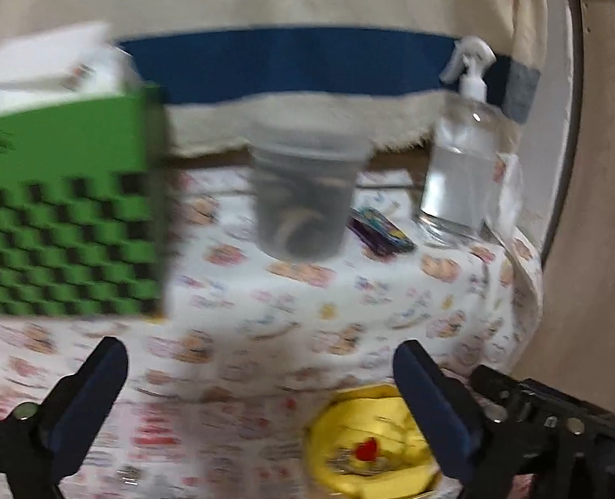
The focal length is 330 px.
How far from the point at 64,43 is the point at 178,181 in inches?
6.74

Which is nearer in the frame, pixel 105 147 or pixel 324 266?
pixel 105 147

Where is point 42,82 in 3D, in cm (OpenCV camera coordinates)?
(-14.4, -9.6, 12.5)

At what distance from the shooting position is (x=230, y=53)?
237 mm

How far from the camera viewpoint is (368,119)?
29.0 cm

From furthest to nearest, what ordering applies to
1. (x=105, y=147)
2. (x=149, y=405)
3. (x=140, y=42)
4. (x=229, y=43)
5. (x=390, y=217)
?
(x=390, y=217)
(x=149, y=405)
(x=229, y=43)
(x=140, y=42)
(x=105, y=147)

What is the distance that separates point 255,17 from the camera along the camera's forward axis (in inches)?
9.03

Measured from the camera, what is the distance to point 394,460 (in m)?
0.235

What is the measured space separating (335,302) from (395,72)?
0.213 m

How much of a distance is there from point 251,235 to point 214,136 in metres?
0.094

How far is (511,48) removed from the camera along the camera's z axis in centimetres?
23.4

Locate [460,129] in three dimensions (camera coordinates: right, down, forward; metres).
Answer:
(0.156, -0.116, 0.291)

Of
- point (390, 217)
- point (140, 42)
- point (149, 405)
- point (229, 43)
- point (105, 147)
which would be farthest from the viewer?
point (390, 217)

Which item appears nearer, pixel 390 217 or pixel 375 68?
pixel 375 68

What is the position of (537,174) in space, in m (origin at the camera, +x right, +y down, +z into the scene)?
(0.294, -0.091, 0.339)

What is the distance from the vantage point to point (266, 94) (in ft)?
0.903

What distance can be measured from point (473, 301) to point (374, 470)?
0.655 feet

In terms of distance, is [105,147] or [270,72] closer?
[105,147]

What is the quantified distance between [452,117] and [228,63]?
0.217 m

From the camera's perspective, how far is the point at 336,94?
279 millimetres

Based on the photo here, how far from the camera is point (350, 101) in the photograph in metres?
0.281

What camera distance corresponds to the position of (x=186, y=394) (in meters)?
0.271

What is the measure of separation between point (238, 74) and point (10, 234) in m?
0.217
